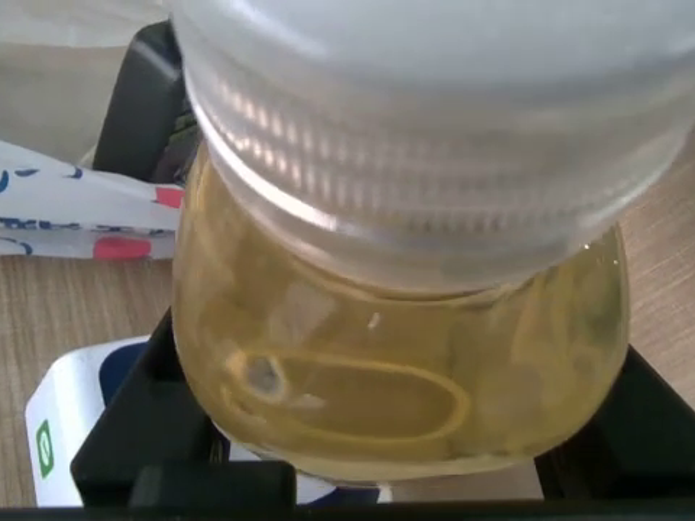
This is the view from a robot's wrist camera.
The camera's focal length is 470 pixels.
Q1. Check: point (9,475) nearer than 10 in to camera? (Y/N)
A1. Y.

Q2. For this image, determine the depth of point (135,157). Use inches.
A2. 10.2

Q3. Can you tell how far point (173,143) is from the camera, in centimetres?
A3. 25.3

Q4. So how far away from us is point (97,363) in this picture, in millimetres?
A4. 161

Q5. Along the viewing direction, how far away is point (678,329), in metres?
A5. 0.361

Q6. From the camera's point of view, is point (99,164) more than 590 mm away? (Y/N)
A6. N.

